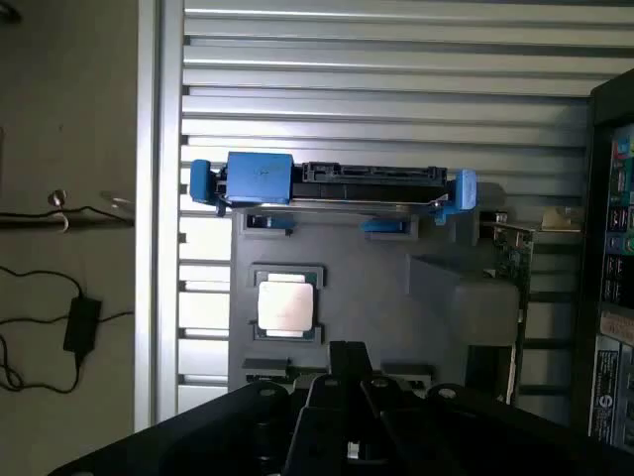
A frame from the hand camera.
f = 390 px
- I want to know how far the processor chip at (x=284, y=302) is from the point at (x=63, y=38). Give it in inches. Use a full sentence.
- Going straight from the processor chip at (x=284, y=302) to the point at (x=63, y=38) covers 54.1 inches.
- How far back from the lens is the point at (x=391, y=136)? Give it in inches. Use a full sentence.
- In this image, the depth of the point at (x=391, y=136) is roughly 12.5 inches.
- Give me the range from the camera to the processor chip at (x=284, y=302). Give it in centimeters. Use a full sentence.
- The camera is separated from the processor chip at (x=284, y=302) by 30.2 centimeters.
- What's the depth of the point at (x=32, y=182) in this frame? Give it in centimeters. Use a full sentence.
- The z-distance from the camera to the point at (x=32, y=182) is 123.0 centimeters.
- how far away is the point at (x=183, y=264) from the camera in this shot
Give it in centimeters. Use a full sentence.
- Relative to the camera, the point at (x=183, y=264) sits at a depth of 32.7 centimeters.
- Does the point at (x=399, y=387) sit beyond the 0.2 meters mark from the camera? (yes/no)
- No.
